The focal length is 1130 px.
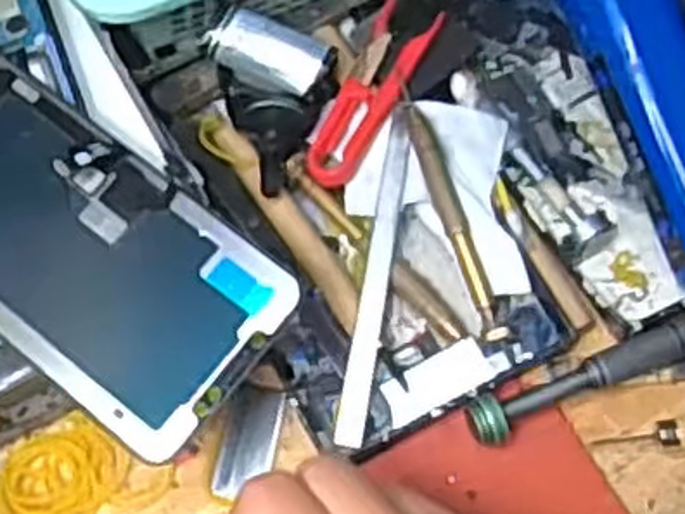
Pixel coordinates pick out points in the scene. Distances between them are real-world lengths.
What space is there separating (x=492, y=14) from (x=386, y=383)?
0.536 feet

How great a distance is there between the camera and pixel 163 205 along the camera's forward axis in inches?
14.54

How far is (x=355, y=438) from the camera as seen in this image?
0.383 m

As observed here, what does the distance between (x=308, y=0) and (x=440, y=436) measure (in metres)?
0.181

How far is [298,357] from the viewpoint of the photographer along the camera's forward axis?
0.404m

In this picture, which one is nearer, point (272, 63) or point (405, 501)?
point (405, 501)

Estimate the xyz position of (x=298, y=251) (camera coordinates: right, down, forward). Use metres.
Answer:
(-0.016, -0.002, 0.413)

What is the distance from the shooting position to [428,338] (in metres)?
0.405

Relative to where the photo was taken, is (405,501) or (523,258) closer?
(405,501)

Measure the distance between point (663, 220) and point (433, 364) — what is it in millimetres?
96

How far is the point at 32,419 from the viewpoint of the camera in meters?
0.404

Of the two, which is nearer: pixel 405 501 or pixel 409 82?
pixel 405 501

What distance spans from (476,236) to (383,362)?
5.7 centimetres

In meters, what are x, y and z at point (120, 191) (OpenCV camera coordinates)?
(-0.073, -0.022, 0.373)

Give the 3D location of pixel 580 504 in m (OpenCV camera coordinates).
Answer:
(0.080, 0.083, 0.379)

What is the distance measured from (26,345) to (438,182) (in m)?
0.153

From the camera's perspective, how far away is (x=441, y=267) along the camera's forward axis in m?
0.417

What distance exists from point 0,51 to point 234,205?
9.9 cm

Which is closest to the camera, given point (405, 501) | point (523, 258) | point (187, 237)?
point (405, 501)

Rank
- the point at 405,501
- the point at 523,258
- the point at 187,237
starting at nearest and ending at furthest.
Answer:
the point at 405,501 < the point at 187,237 < the point at 523,258

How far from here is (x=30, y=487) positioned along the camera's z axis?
0.391m

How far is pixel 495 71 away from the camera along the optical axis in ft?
1.491

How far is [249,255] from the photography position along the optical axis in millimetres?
361
